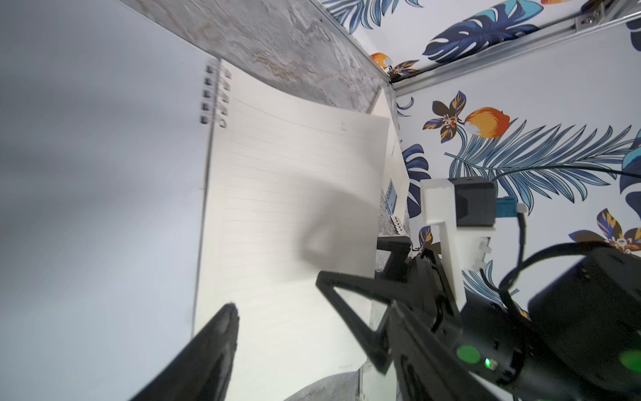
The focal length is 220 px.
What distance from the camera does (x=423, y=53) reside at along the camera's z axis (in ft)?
1.782

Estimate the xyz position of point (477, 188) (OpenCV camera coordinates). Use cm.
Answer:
(12.4, -0.1, 17.2)

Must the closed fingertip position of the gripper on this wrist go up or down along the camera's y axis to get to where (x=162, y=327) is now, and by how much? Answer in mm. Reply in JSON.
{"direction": "down", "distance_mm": 29}

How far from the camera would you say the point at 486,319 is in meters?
0.178

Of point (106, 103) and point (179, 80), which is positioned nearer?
point (106, 103)

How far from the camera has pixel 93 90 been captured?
119 millimetres

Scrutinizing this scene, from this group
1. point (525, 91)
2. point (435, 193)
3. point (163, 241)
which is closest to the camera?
point (163, 241)

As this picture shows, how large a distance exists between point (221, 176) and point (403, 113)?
641mm

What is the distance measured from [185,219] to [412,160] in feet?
2.124

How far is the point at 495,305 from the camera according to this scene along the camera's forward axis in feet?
0.638

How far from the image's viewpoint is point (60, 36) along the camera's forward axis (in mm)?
111

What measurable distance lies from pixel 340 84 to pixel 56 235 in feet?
1.142

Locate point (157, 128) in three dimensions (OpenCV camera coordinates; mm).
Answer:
(-101, -36, 142)

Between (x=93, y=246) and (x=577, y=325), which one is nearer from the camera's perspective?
(x=93, y=246)

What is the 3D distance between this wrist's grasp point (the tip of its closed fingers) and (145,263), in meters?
0.108

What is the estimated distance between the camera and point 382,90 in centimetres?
51.1

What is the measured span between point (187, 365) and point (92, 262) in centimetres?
9.4

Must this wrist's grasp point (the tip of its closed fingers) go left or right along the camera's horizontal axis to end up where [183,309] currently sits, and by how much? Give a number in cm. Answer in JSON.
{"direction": "left", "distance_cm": 8.7}

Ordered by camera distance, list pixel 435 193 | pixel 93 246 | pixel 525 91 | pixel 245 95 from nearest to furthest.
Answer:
pixel 93 246, pixel 435 193, pixel 245 95, pixel 525 91

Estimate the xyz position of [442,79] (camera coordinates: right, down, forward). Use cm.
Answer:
(34.2, -27.8, 60.3)

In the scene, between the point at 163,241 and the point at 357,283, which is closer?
the point at 163,241

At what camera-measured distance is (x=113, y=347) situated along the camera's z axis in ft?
0.389

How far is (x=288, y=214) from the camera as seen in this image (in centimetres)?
22.7

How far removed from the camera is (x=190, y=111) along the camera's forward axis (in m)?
0.160

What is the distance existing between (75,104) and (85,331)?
0.351 ft

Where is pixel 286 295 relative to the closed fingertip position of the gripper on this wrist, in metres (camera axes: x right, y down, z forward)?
(-0.029, 0.046, 0.125)

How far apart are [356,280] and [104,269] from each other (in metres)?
0.159
